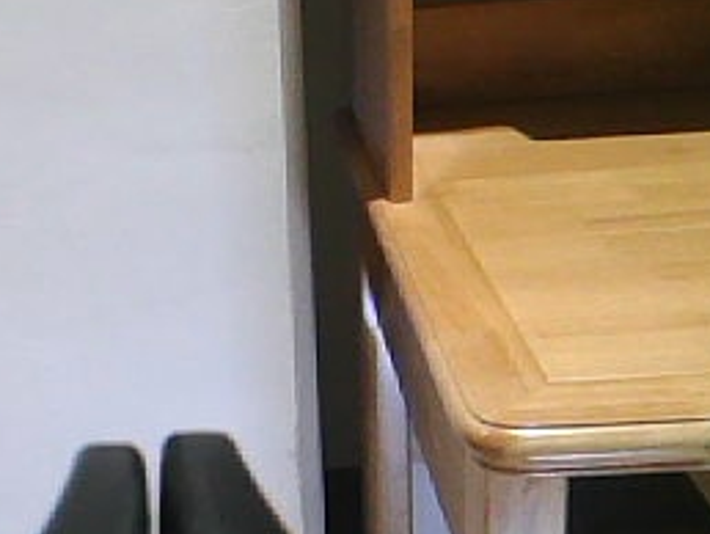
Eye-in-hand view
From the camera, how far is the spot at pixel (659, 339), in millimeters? It's roughly 681 mm from the lens.
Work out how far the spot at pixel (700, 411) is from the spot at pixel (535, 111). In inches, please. It comes to 18.5 in.
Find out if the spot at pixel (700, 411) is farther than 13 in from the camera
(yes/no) Yes.
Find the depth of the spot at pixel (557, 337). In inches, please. The spot at pixel (557, 337) sits about 27.0 in away.
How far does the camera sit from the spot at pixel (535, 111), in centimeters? Somewhere near 105.2 cm.
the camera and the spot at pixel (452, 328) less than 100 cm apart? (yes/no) Yes.
